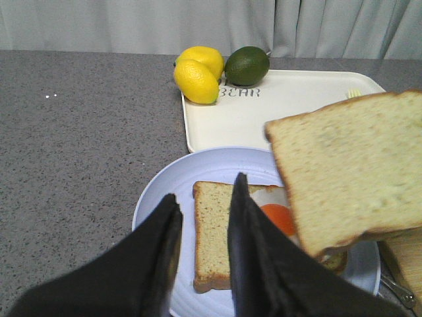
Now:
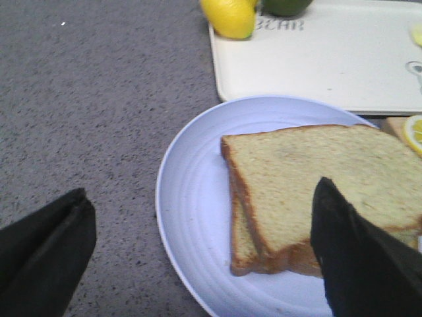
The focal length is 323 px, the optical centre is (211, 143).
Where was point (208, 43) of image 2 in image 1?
[180, 108]
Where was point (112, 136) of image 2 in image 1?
[95, 186]
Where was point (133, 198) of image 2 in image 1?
[112, 236]
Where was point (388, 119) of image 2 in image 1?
hidden
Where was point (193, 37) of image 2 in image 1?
[167, 104]
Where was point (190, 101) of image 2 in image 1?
[163, 155]
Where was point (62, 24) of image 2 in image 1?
[55, 95]
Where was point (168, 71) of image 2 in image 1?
[145, 131]
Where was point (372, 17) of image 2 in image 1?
[317, 84]
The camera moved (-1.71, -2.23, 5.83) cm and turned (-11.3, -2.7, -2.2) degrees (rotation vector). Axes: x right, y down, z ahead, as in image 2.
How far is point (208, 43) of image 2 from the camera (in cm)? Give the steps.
Same point in image 1: (180, 108)
Lens distortion: small
Corrected for the turn = (180, 108) rotated by (11.3, 2.7, 2.2) degrees = (197, 41)
Disparity in x = 197 - 208 = -11 px
Pixels from centre = 197 - 211 = -14 px
Depth = (focal length × move right - pixels from centre × move ahead) / disparity = (323 × (-1.71) - (-14) × 5.83) / (-11) = (-552.33 - (-81.62)) / (-11) = -470.71 / (-11) = 42.8 cm
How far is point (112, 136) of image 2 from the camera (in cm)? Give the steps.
Same point in image 1: (95, 186)
Lens distortion: small
Corrected for the turn = (95, 186) rotated by (11.3, 2.7, 2.2) degrees = (112, 118)
Disparity in y = 118 - 136 = -18 px
Pixels from centre = 118 - 143 = -25 px
Depth = (focal length × move down - pixels from centre × move ahead) / disparity = (323 × (-2.23) - (-25) × 5.83) / (-18) = (-720.29 - (-145.75)) / (-18) = -574.54 / (-18) = 31.9 cm
